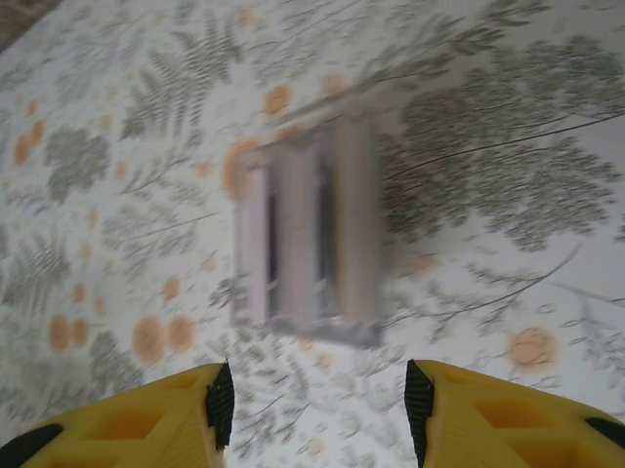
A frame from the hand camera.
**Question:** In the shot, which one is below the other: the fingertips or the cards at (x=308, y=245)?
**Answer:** In the shot, the fingertips are below the cards at (x=308, y=245).

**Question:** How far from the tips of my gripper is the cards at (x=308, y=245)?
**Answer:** Estimated at 86 mm.

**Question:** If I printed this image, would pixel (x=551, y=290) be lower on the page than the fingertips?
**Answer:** No.

